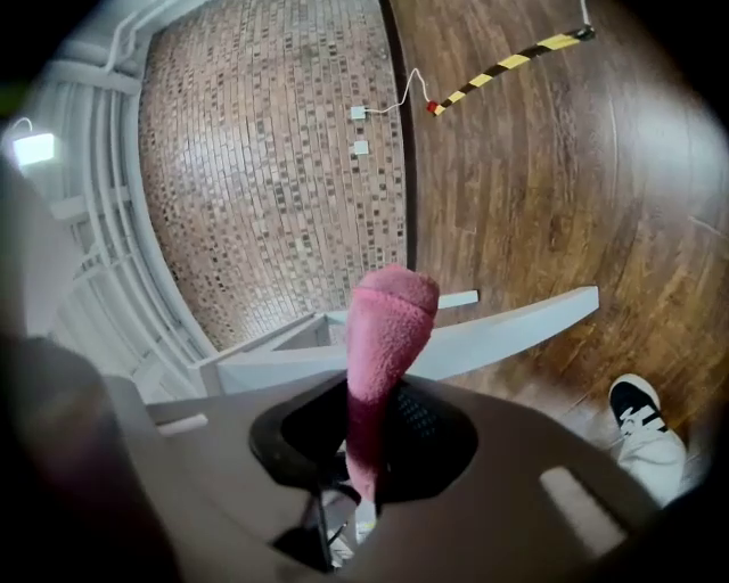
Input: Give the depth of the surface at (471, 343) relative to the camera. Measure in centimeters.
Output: 18.7 centimeters.
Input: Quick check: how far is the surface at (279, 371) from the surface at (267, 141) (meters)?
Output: 1.425 meters.
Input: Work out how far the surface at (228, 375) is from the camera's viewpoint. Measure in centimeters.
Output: 15.9 centimeters.
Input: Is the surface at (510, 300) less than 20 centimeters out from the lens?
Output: No.
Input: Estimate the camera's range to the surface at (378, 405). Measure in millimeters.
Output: 84 millimeters.
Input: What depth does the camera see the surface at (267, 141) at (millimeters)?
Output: 863 millimeters.
